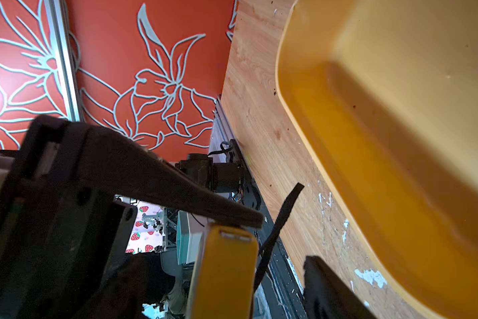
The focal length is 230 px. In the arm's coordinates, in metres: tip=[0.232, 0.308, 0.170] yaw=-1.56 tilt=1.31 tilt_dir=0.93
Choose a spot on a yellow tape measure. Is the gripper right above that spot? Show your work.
Yellow tape measure: pixel (219, 287)
Where the gripper would land: (229, 269)
Offset right in the picture ≈ 0.007 m (as if seen from straight overhead; perspective puts the point's pixel left of the landing spot)
Offset up in the picture ≈ -0.002 m
Picture right, in the arm's axes = (cos(yaw), sin(yaw)) = (cos(-1.56), sin(-1.56)) = (0.011, -1.000)
Picture up, in the arm's axes = (-sin(yaw), cos(yaw)) = (1.000, 0.011)
Move = offset right * picture right + offset up * picture up = 0.007 * (0.011, -1.000) + (-0.002) * (1.000, 0.011) = (-0.002, -0.007) m
New position = tip + move = (0.232, 0.308) + (-0.002, -0.007) = (0.230, 0.301) m
Distance to move = sqrt((-0.002)^2 + (-0.007)^2) = 0.007 m
Lined up (within 0.02 m)? 0.007 < 0.02, so yes
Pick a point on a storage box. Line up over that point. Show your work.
Storage box: pixel (330, 140)
Where the gripper would land: (229, 269)
Offset right in the picture ≈ -0.062 m (as if seen from straight overhead; perspective puts the point's pixel right of the landing spot)
Offset up in the picture ≈ 0.070 m
Picture right, in the arm's axes = (cos(yaw), sin(yaw)) = (cos(-1.56), sin(-1.56)) = (0.011, -1.000)
Picture up, in the arm's axes = (-sin(yaw), cos(yaw)) = (1.000, 0.011)
Move = offset right * picture right + offset up * picture up = -0.062 * (0.011, -1.000) + 0.070 * (1.000, 0.011) = (0.069, 0.063) m
New position = tip + move = (0.232, 0.308) + (0.069, 0.063) = (0.301, 0.371) m
Distance to move = sqrt(0.069^2 + 0.063^2) = 0.093 m
Lined up to begin with (within 0.02 m)? 0.093 >= 0.02, so no
